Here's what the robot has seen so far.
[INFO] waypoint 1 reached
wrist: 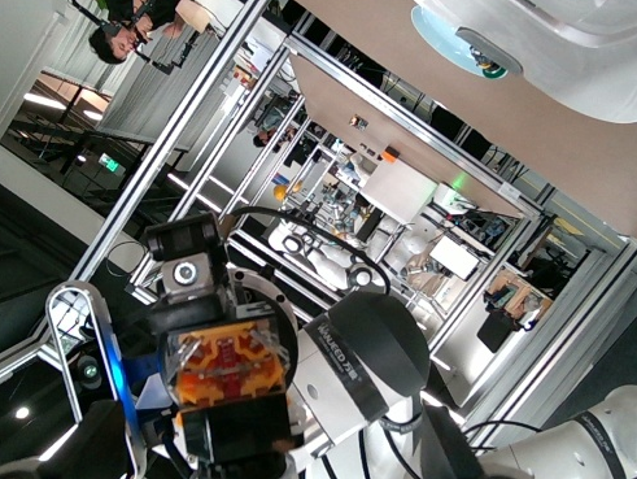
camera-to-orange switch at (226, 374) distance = 26 centimeters
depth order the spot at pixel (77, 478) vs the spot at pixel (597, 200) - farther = the spot at pixel (597, 200)
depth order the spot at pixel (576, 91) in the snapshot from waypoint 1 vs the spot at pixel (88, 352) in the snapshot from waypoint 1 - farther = the spot at pixel (576, 91) in the snapshot from waypoint 1
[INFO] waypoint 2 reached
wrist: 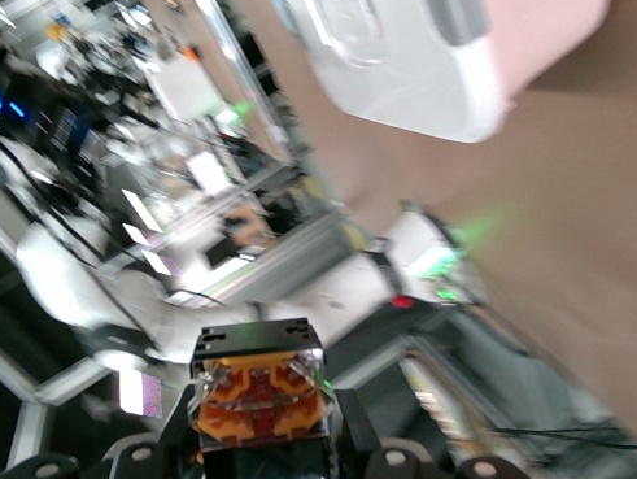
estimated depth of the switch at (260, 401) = 13 centimeters
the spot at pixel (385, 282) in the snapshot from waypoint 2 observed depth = 101 centimeters
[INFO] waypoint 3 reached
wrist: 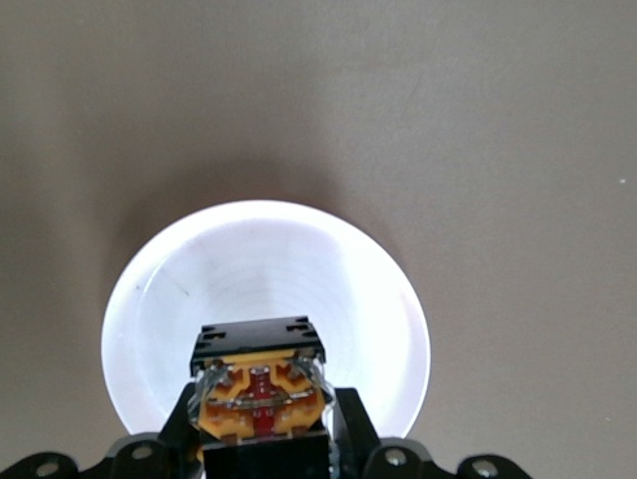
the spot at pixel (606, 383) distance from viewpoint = 31 centimeters
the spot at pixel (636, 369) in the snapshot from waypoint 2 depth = 66 centimeters
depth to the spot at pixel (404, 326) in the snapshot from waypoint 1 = 35 centimeters
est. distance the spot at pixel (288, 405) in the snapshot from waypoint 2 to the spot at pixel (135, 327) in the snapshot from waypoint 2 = 59 centimeters
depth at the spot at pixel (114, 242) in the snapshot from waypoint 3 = 29 centimeters
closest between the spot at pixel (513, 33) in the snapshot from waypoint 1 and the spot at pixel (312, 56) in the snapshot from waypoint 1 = the spot at pixel (513, 33) in the snapshot from waypoint 1
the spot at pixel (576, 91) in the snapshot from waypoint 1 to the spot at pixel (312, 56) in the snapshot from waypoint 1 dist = 173 centimeters
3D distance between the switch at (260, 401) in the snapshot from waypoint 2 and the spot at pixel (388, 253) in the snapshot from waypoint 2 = 89 centimeters
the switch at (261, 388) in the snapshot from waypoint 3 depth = 13 centimeters
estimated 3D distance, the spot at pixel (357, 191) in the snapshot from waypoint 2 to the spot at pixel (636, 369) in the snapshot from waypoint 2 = 87 centimeters
